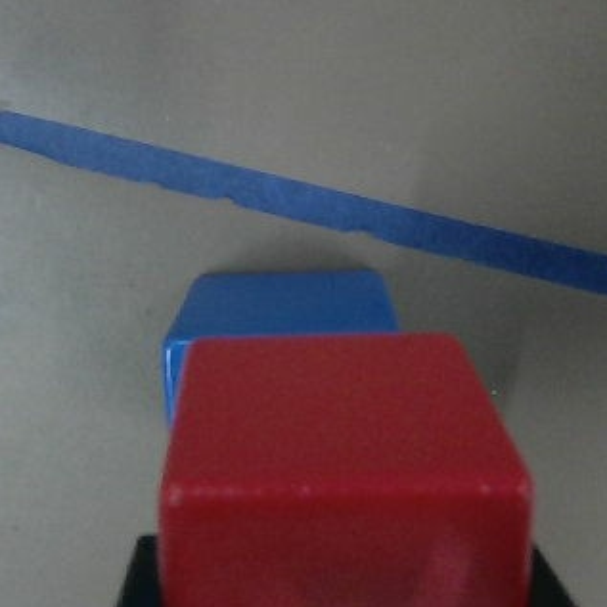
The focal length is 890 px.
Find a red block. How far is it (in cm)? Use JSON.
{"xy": [347, 512], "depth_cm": 11.7}
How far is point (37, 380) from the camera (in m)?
0.24
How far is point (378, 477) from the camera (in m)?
0.12
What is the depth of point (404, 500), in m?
0.12
